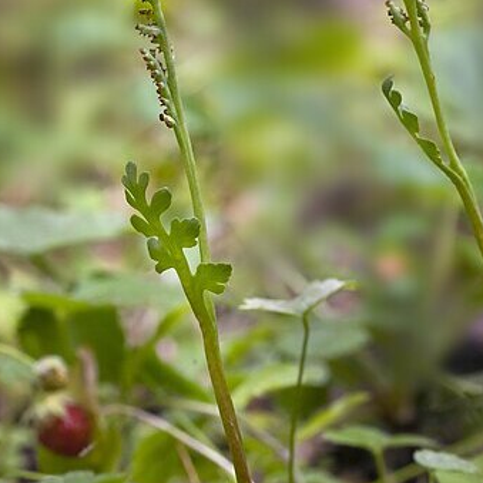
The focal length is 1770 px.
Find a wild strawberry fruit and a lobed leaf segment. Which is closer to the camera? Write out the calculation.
Wild strawberry fruit: at (67, 430), depth ≈ 31.9 cm
Lobed leaf segment: at (171, 238), depth ≈ 24.6 cm
Compare the depths: 24.6 < 31.9
Closer to the camera: lobed leaf segment
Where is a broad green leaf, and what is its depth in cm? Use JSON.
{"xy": [36, 228], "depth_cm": 38.3}
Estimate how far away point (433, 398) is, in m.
0.386
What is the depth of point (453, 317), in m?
0.416
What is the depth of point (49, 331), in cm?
35.7
